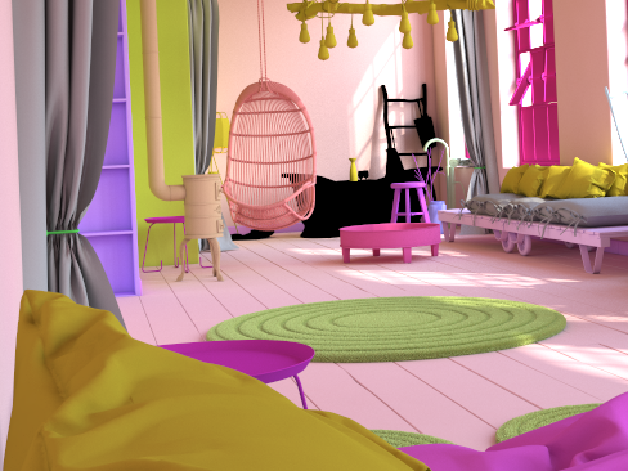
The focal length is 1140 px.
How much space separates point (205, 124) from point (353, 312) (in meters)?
5.61

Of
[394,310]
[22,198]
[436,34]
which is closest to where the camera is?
[22,198]

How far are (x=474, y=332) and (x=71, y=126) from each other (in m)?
2.62

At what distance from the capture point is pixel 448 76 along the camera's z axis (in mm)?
13692

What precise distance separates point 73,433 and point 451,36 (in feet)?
29.1

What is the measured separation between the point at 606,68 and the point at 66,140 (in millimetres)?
6797

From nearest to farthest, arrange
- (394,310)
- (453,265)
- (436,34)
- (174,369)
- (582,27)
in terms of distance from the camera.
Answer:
1. (174,369)
2. (394,310)
3. (453,265)
4. (582,27)
5. (436,34)

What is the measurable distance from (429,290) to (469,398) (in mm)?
3320

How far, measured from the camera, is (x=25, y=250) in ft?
11.2

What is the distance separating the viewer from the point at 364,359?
523 centimetres

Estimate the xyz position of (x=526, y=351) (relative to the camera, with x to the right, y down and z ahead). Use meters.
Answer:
(0.98, 0.53, 5.27)

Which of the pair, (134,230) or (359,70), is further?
(359,70)

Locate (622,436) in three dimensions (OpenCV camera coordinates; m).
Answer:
(0.56, 0.37, 2.09)

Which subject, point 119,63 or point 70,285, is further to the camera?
point 119,63

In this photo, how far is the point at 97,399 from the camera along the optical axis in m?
0.93

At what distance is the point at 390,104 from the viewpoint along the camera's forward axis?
1406cm

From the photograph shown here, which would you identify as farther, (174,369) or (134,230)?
(134,230)

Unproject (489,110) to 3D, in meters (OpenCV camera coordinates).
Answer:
(1.90, -1.36, 12.22)

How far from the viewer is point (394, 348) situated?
208 inches

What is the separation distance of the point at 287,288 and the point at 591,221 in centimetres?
228

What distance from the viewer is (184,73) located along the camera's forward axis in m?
10.3

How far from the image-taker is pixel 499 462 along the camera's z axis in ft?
6.76

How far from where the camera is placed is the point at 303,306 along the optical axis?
6.76 m
